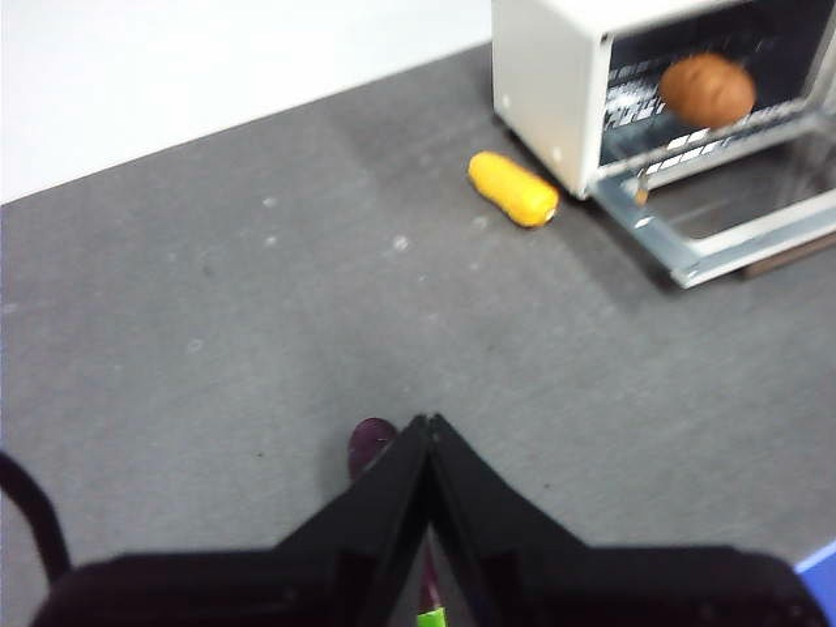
how far is the cream-white oven at pixel (547, 79) from the small yellow lumpy ball at pixel (515, 190) in real life
(in centimeters) Answer in a sentence.

It's about 10.9 cm.

How broad is the small yellow lumpy ball? (in centimeters) Tell me briefly.

Around 4.7 cm, I'd say.

From where this photo was taken, how far away is the cream-white oven? (in centimeters) Tell me briefly.

57.7 cm, roughly.

distance camera the small yellow lumpy ball
(in centimeters) Tell me briefly.

Roughly 61.3 cm from the viewpoint.

distance camera the orange-brown potato
(in centimeters) Tell me briefly.

Roughly 53.4 cm from the viewpoint.

